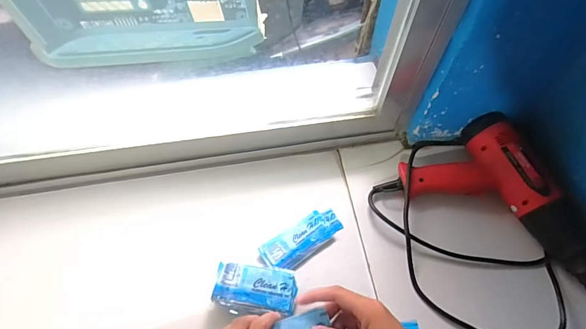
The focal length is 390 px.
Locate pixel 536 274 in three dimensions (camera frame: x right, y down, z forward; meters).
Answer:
(0.345, 0.156, 0.540)

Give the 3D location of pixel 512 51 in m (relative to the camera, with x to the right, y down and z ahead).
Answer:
(0.274, -0.141, 0.476)

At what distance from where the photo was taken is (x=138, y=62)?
42.8 centimetres

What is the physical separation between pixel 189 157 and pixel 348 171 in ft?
0.841

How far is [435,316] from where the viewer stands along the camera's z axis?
0.508 metres

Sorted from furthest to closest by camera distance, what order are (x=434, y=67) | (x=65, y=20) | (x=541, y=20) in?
1. (x=434, y=67)
2. (x=541, y=20)
3. (x=65, y=20)

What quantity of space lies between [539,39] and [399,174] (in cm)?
25.1

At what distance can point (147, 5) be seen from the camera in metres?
0.374

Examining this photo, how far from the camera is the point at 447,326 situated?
0.500m

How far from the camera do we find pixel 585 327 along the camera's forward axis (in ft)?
1.652

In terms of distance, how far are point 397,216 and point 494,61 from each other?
24.3cm

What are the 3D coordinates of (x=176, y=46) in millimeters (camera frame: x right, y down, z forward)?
(-126, -128, 422)

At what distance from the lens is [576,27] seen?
46.7 cm

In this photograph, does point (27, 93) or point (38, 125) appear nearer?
point (27, 93)

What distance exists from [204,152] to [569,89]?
539 millimetres

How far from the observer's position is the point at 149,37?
0.407 meters

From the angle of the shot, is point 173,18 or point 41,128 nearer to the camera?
point 173,18

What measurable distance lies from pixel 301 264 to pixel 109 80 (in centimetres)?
33.9

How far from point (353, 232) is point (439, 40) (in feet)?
0.938

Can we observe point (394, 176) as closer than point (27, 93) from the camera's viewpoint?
No

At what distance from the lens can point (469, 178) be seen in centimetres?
57.6

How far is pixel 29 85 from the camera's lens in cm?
44.0

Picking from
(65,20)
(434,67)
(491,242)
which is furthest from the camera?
(491,242)
